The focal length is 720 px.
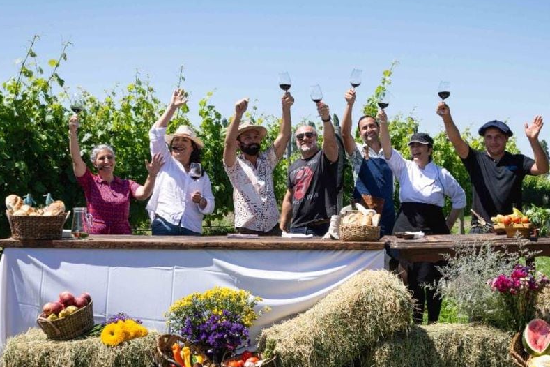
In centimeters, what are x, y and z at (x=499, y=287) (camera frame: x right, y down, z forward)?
(149, 69, 475)

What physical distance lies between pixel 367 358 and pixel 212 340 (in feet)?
3.44

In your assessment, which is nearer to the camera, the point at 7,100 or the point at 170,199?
the point at 170,199

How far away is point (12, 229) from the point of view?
5.28m

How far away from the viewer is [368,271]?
16.3ft

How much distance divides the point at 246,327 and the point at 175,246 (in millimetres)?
761

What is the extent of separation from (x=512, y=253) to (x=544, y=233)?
1.35 ft

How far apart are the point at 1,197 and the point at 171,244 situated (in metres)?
2.48

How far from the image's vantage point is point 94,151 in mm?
5813

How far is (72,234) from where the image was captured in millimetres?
5432

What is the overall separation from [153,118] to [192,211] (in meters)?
4.35

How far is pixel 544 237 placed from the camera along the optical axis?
5194mm

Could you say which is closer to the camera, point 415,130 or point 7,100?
point 7,100

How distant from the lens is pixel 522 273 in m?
4.73

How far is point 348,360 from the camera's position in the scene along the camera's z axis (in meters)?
4.75

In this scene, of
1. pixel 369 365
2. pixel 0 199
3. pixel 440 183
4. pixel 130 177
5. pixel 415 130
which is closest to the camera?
pixel 369 365

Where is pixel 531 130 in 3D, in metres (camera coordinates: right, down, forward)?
(2.00, -0.41, 5.57)

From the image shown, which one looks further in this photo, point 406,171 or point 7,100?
point 7,100

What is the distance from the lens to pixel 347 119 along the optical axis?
573 cm

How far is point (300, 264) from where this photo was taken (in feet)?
16.9

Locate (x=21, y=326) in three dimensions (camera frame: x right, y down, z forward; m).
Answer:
(-1.83, 1.03, 5.30)

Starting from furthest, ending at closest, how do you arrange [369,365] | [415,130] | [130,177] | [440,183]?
[415,130] > [130,177] > [440,183] > [369,365]

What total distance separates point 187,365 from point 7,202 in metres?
1.88
